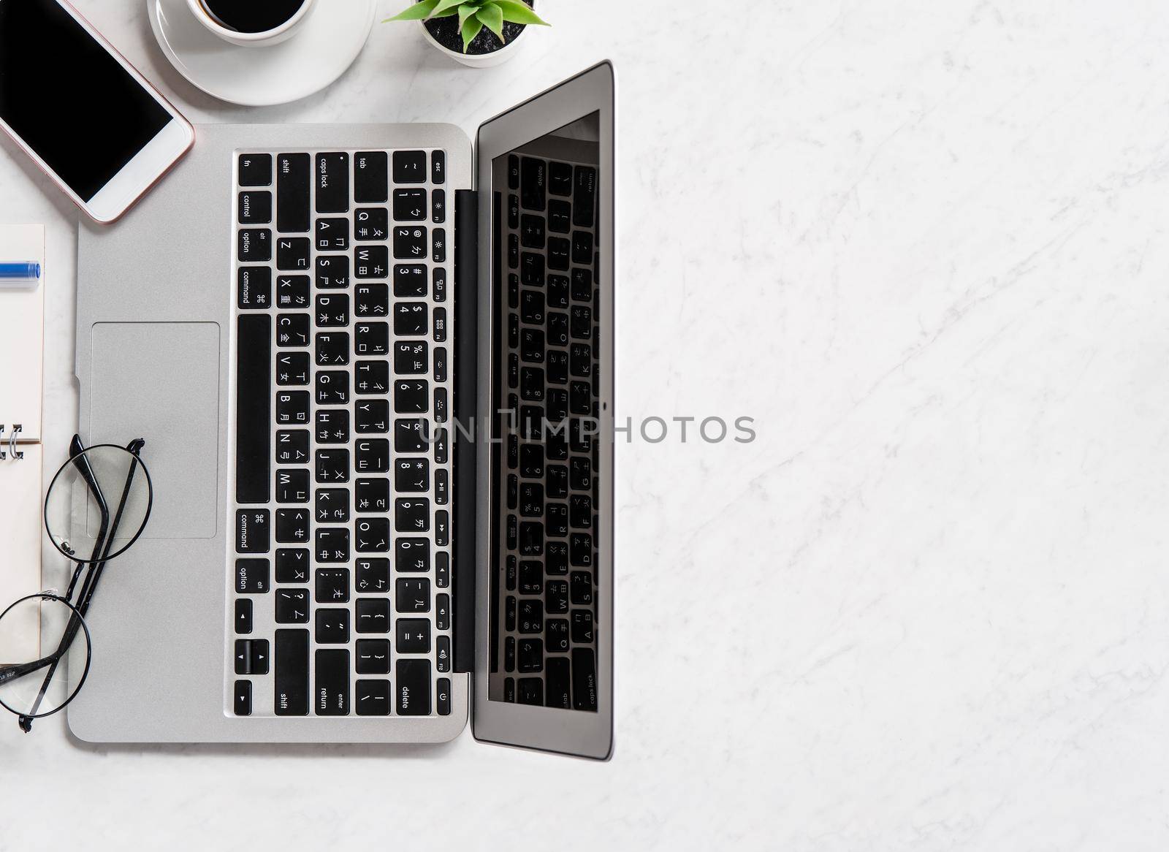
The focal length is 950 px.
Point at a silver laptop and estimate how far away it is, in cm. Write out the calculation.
Position in the image: (362, 437)
Edge pixels: (307, 741), (419, 124)
Size in the image = sqrt((419 - 307)^2 + (741 - 124)^2) = 627 px
True size: about 30.1 cm
Distance from the camera = focal length * true size / size in the image = 950 * 30.1 / 627 = 45.6 cm
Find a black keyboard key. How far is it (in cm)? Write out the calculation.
Position in the image: (254, 408)
Edge pixels: (251, 501), (254, 315)
Size in the image = sqrt((254 - 251)^2 + (501 - 315)^2) = 186 px
True size: about 9.1 cm
Distance from the camera = focal length * true size / size in the image = 950 * 9.1 / 186 = 46.5 cm
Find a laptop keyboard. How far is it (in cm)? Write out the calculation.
Position in the image: (342, 435)
Edge pixels: (342, 154), (342, 715)
Size in the image = 715 - 154 = 561 px
True size: about 27.0 cm
Distance from the camera = focal length * true size / size in the image = 950 * 27.0 / 561 = 45.7 cm
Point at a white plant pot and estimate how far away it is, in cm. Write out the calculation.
Position in the image: (478, 58)
Edge pixels: (427, 40), (514, 52)
Size in the image = sqrt((514 - 427)^2 + (52 - 40)^2) = 88 px
True size: about 4.4 cm
Distance from the camera = focal length * true size / size in the image = 950 * 4.4 / 88 = 47.5 cm
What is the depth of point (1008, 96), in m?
0.502
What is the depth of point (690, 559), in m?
0.495
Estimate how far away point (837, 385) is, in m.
0.500
